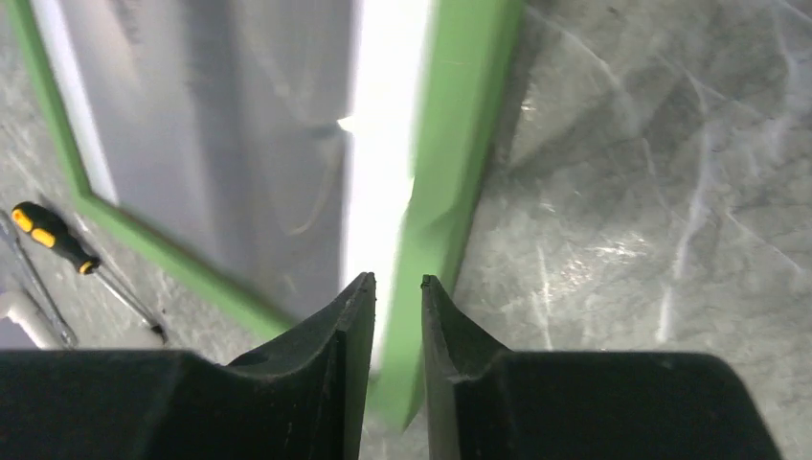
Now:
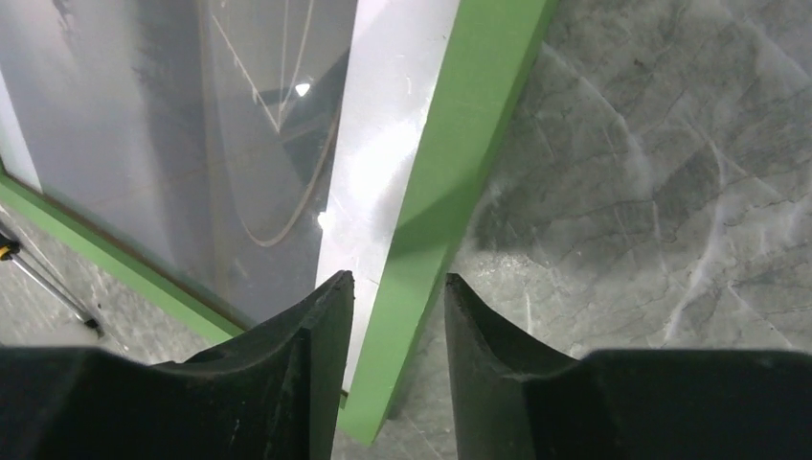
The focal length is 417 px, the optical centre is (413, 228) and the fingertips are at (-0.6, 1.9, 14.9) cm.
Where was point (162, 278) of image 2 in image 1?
[215, 278]
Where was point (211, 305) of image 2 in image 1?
[257, 299]
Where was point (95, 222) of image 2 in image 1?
[160, 231]
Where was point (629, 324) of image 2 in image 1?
[638, 266]
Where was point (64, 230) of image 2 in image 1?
[136, 240]
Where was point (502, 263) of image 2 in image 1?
[513, 218]
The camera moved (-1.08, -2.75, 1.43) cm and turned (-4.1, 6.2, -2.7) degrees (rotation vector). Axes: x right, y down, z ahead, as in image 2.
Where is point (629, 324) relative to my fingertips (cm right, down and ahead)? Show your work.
In image 1: (638, 266)
Lens distortion: small
Without the rotation = (638, 266) rotated by (4.1, -6.2, 2.7) degrees = (581, 244)
Parallax in y = 244 − 324 = -80 px
Pixels from centre = 244 − 228 = 16 px
Depth = (focal length × move down − pixels from centre × move ahead) ÷ parallax = (417 × (-2.75) − 16 × 1.43) ÷ (-80) = (-1146.75 − 22.88) ÷ (-80) = -1169.63 ÷ (-80) = 14.6 cm
Right of the camera = (x − centre x) × depth ÷ focal length = (629 − 413) × 14.6 ÷ 417 = 7.6 cm
Down from the camera = (y − centre y) × depth ÷ focal length = (324 − 228) × 14.6 ÷ 417 = 3.4 cm
Offset = (right, down, depth) − fingertips = (7.6, 3.4, 14.6) − (-0.6, 1.9, 14.9) = (8.2, 1.5, -0.3) cm
Between the fingers? no
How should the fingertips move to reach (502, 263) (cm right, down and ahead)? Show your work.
In image 1: (513, 218)
Lens distortion: small
Without the rotation = (513, 218) rotated by (4.1, -6.2, 2.7) degrees = (468, 192)
Parallax in y = 192 − 263 = -71 px
Pixels from centre = 192 − 228 = -36 px
Depth = (focal length × move down − pixels from centre × move ahead) ÷ parallax = (417 × (-2.75) − (-36) × 1.43) ÷ (-71) = (-1146.75 − (-51.48)) ÷ (-71) = -1095.27 ÷ (-71) = 15.4 cm
Right of the camera = (x − centre x) × depth ÷ focal length = (502 − 413) × 15.4 ÷ 417 = 3.3 cm
Down from the camera = (y − centre y) × depth ÷ focal length = (263 − 228) × 15.4 ÷ 417 = 1.3 cm
Offset = (right, down, depth) − fingertips = (3.3, 1.3, 15.4) − (-0.6, 1.9, 14.9) = (3.9, -0.6, 0.5) cm
Between the fingers? maybe
